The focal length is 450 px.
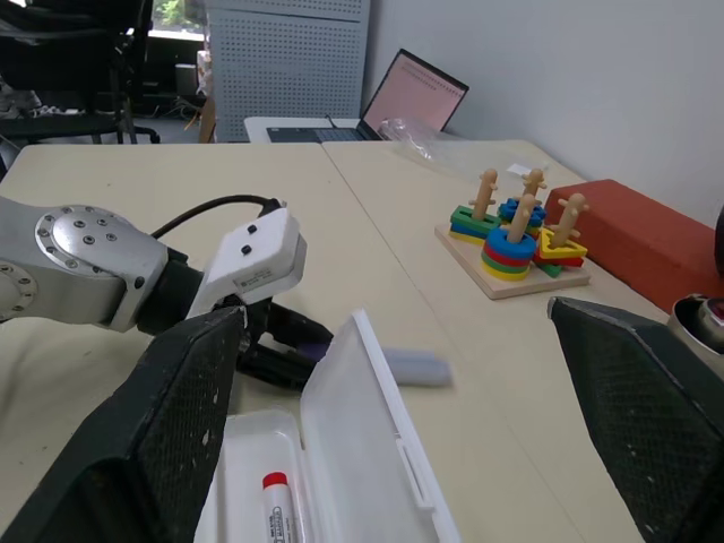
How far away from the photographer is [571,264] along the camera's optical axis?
48.6 centimetres

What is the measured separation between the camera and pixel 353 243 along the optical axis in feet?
1.676

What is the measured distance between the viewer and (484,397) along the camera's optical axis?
0.354 meters

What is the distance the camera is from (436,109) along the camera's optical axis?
1045mm

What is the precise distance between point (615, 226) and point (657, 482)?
0.535m

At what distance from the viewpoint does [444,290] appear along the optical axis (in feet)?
1.514

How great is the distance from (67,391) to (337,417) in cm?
19.6

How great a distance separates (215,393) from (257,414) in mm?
234

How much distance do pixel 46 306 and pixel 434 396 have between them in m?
0.267

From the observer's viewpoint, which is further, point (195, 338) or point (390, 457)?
point (390, 457)

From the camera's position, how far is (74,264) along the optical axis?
246mm

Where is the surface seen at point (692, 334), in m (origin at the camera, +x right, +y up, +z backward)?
(0.282, -0.050, -0.370)

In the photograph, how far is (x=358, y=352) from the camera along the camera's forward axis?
237 mm

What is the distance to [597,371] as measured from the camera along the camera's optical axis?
8.3 centimetres

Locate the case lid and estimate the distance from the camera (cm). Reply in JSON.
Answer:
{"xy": [362, 454], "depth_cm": 22.4}

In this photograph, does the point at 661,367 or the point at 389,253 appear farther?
the point at 389,253

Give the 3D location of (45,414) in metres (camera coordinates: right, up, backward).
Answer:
(-0.205, -0.092, -0.286)
